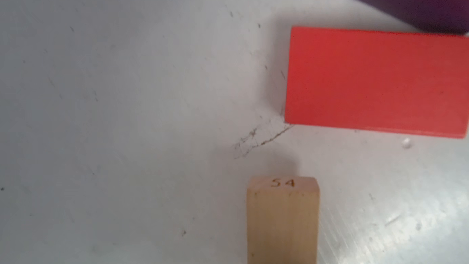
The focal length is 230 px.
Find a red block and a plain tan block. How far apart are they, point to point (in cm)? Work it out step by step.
Red block: pixel (381, 81), depth: about 7.3 cm
Plain tan block: pixel (280, 230), depth: about 7.4 cm
Gap across the image: about 5.5 cm
Depth gap = 7.4 - 7.3 = 0.1 cm
Straight-line distance = sqrt(gap across the image^2 + depth gap^2) = sqrt(5.5^2 + 0.1^2) = 5.5 cm
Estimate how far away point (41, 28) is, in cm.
9.6
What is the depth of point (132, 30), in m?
0.092
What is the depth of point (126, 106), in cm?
9.8
